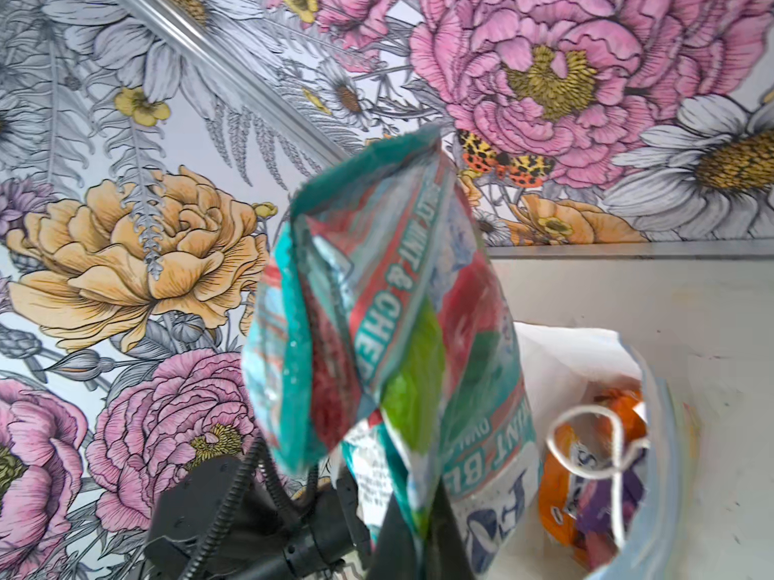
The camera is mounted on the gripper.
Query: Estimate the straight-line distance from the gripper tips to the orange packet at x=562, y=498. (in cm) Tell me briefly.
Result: The fingertips are 33.8 centimetres from the orange packet at x=562, y=498.
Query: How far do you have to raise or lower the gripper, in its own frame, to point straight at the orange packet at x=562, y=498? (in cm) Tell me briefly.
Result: Move 25.1 centimetres down.
